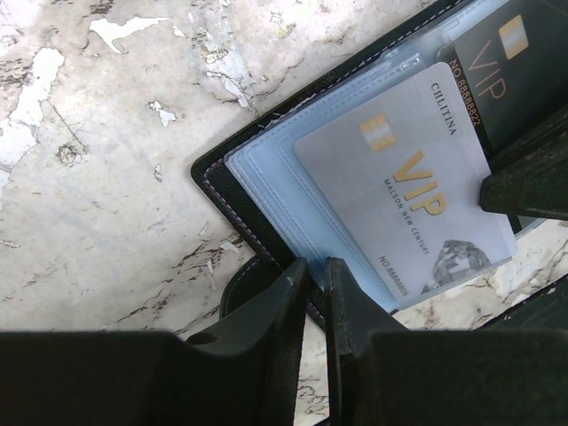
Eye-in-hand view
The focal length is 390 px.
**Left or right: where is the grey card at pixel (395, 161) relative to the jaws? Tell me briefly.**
From what I can see, right.

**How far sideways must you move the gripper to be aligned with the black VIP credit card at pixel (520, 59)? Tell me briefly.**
Around 7.0 centimeters to the right.

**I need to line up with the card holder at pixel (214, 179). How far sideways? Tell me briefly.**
My estimate is 3.3 centimeters to the left.

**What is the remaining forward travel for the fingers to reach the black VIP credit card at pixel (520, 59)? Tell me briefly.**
About 4.1 centimeters.

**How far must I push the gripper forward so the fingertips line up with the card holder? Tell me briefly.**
1.2 centimeters along the approach axis.

